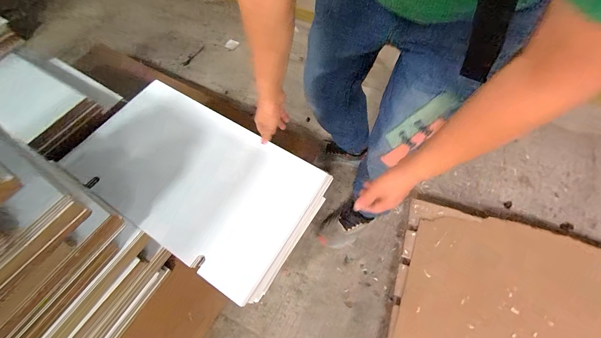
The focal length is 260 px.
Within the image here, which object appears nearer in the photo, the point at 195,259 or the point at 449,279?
the point at 195,259

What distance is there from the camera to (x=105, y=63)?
1.226m

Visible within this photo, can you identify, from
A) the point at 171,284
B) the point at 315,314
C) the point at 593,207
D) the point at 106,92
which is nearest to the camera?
the point at 171,284

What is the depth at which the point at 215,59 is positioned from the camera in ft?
5.025

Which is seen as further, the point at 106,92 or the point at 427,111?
the point at 106,92

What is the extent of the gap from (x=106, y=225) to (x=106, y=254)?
8.5cm

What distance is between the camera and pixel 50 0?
102.0cm

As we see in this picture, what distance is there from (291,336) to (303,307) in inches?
3.47

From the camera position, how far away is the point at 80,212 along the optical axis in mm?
372

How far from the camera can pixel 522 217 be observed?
3.124ft

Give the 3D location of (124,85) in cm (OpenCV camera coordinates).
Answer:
(-90.6, -42.9, 134.3)

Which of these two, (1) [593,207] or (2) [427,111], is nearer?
(2) [427,111]

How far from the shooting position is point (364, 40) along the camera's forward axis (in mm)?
479

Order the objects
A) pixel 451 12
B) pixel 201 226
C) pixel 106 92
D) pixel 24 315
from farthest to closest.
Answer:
pixel 106 92
pixel 201 226
pixel 24 315
pixel 451 12

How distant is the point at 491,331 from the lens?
700mm

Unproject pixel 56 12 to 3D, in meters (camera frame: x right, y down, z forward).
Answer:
(-0.996, -0.637, 1.062)

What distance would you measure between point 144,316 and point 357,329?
60.3 cm

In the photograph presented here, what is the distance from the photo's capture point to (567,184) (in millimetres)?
1053

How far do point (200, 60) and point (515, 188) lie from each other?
1637 millimetres

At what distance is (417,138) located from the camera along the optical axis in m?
0.503

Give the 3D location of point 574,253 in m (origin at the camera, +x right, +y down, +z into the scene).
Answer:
(0.829, 0.255, 0.789)

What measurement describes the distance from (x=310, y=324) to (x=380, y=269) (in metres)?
0.286

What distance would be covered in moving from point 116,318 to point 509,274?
3.467 feet
